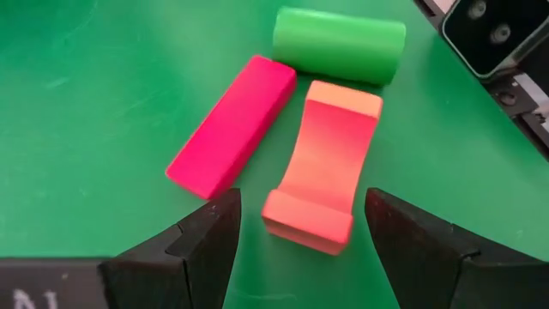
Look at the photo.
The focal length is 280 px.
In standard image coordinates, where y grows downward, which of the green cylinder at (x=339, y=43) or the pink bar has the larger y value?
the pink bar
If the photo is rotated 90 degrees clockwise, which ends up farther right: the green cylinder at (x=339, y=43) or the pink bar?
the green cylinder
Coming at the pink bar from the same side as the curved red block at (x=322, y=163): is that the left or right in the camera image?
right
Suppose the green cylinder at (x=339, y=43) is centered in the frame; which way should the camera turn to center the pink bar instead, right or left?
left
